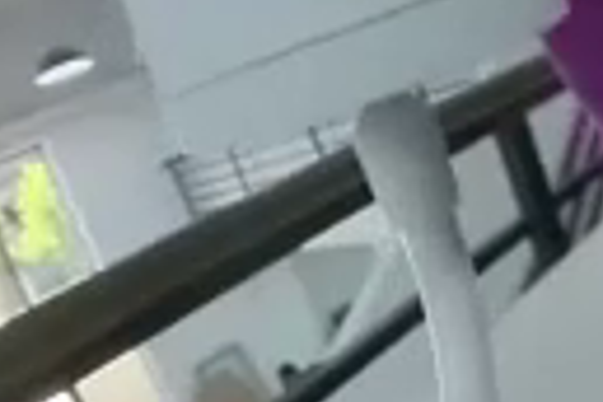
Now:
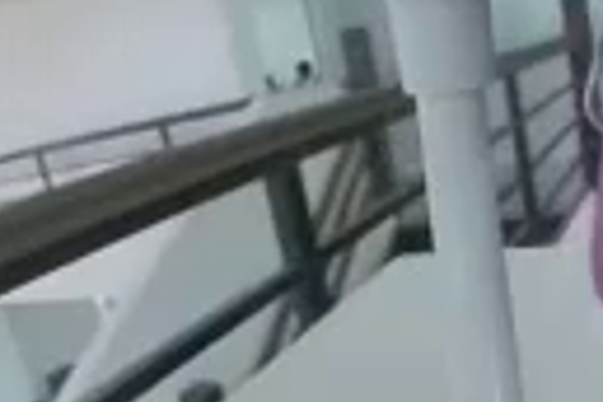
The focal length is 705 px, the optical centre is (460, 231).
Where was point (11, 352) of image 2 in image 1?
[298, 296]
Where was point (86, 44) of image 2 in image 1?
hidden
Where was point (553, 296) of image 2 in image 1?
out of view
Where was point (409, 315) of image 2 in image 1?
out of view
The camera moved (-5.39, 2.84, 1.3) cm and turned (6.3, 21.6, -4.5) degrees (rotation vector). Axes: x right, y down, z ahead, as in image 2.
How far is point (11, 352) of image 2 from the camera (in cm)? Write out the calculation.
In image 1: (298, 296)
Lens distortion: too large to triangulate
Depth by eye ≈ 543.0 cm
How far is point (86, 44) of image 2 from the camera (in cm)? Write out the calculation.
In image 1: hidden, so can't triangulate
Depth by eye ≈ 534.6 cm
